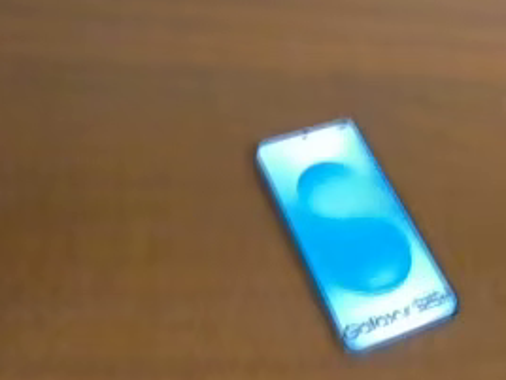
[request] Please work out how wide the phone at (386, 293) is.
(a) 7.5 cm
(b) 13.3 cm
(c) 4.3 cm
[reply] a
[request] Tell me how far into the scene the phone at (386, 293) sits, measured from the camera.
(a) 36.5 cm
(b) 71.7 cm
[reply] a
